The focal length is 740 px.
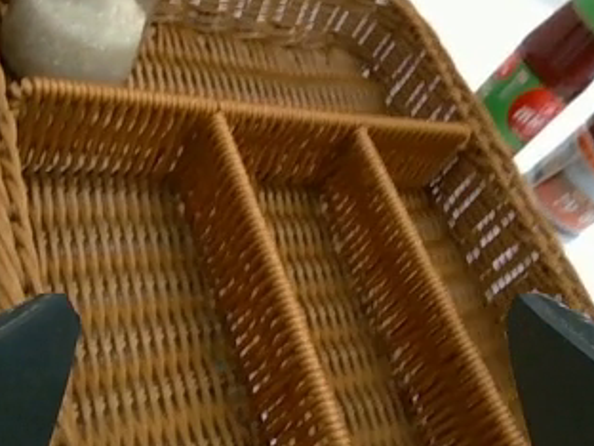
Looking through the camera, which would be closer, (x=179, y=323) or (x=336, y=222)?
(x=179, y=323)

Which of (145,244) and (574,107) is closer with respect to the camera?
(145,244)

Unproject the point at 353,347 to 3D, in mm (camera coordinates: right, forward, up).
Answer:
(27, 357, -60)

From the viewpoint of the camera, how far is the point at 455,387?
1.077ft

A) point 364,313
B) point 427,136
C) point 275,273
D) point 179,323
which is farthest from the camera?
point 427,136

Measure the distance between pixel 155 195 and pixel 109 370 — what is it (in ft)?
0.314

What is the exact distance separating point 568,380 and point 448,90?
1.177ft

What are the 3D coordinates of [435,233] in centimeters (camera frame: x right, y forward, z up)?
(8.2, 44.1, -0.6)

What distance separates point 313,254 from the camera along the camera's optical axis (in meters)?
0.381

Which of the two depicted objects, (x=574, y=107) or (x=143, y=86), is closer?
(x=143, y=86)

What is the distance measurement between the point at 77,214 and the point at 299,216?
11.8 centimetres

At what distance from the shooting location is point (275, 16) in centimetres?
45.8

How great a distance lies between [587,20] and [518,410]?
235 millimetres

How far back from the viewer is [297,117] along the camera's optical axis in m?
0.356

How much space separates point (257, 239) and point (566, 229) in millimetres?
311

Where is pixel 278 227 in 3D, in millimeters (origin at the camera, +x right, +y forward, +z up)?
(-9, 380, -2)

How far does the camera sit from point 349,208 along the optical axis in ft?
1.269

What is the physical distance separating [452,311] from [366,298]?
0.057 metres

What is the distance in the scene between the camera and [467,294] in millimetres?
423

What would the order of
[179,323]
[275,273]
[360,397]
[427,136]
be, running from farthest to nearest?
[427,136]
[360,397]
[179,323]
[275,273]

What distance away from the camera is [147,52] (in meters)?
0.411

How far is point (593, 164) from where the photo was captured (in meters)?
0.495

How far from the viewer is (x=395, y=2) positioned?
477mm
